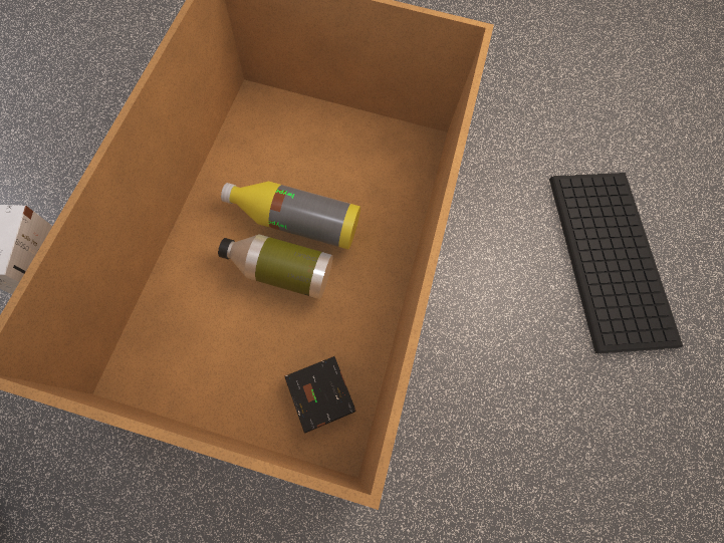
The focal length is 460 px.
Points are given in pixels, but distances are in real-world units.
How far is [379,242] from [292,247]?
0.15 meters

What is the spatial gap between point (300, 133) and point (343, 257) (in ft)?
0.80

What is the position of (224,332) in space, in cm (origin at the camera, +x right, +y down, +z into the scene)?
(-20.2, 9.0, 66.1)

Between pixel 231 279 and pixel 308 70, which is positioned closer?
pixel 231 279

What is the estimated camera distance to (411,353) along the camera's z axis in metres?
0.45

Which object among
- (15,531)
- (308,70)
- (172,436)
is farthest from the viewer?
(308,70)

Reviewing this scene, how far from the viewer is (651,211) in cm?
78.1

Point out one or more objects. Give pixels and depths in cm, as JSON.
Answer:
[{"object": "bottle", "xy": [296, 212], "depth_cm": 66.5}, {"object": "box", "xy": [319, 394], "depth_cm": 61.3}, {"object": "keyboard", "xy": [614, 264], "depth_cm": 72.2}]

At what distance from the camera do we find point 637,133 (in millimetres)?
837

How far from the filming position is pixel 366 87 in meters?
0.76

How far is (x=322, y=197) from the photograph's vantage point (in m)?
0.68

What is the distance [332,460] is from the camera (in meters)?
0.61

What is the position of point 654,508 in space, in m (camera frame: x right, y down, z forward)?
(0.388, 0.316, 0.617)

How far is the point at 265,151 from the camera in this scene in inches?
30.50

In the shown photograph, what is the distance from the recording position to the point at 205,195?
0.74m

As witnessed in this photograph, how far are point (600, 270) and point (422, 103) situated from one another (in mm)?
392

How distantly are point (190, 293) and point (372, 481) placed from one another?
1.325 ft

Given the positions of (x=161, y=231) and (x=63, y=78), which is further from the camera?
(x=63, y=78)
